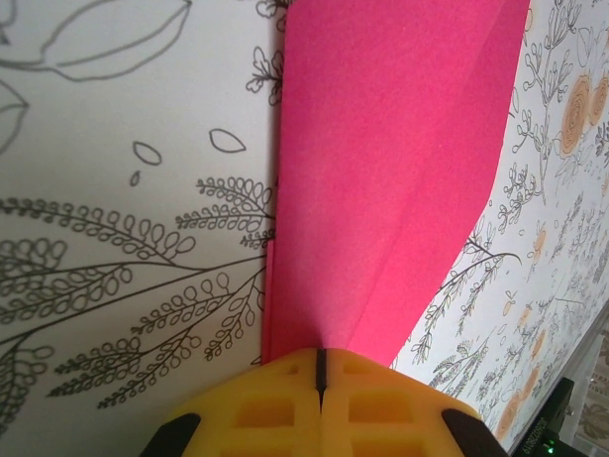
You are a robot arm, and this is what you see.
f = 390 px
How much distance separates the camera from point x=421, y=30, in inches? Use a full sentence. The camera sees point x=421, y=30 at a depth of 3.1 in.
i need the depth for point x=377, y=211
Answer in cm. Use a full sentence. The range from the camera to point x=377, y=211 is 8.6 cm.
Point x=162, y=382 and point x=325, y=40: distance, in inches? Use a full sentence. In the real scene, point x=162, y=382 and point x=325, y=40 are separated by 2.6 in, point to point.
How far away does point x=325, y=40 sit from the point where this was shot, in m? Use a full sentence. Point x=325, y=40 is at a depth of 0.067 m.
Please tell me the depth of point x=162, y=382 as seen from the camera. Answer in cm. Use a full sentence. From the viewpoint of this photo, point x=162, y=382 is 6.8 cm away.
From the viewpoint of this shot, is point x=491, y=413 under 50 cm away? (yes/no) Yes
